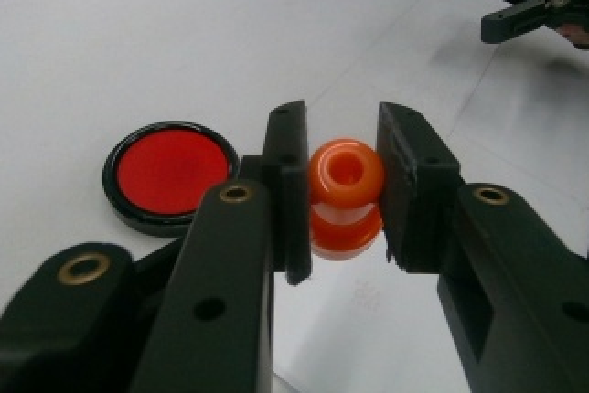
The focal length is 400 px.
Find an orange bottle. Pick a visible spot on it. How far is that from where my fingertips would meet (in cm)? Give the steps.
Where the fingertips would meet: pixel (332, 156), depth ≈ 10.8 cm
Orange bottle: pixel (344, 163), depth ≈ 10.5 cm
Ahead = object depth − fingertip depth = 10.5 − 10.8 = -0.3 cm
Right of the fingertips ≈ 0.3 cm
Down from the fingertips ≈ 0.2 cm
Distance = √(ahead² + right² + down²) = √((-0.3)² + 0.3² + 0.2²) = 0.5 cm
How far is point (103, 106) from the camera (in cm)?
23.8
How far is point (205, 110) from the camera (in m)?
0.252
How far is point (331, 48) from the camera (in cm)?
32.2
